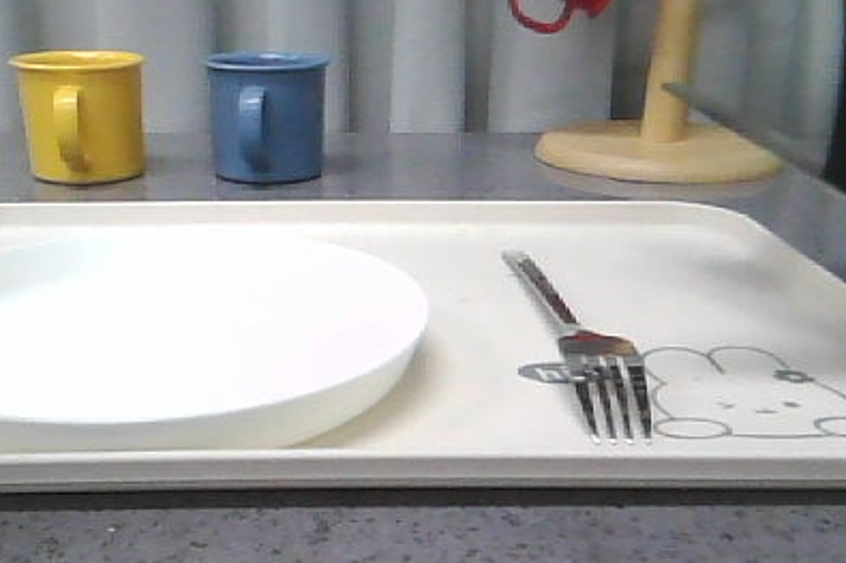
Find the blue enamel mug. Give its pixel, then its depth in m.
(266, 103), 0.593 m
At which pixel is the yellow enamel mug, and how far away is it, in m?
(82, 105), 0.589 m
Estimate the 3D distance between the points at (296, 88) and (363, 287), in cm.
24.6
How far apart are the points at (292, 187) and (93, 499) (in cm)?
37.8
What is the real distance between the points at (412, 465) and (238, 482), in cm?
4.4
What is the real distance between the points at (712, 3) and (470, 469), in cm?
60.9
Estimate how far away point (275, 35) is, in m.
0.75
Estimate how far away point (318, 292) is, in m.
0.41
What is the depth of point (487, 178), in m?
0.83
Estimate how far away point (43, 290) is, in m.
0.41
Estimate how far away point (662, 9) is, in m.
0.64
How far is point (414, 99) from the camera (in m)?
0.76
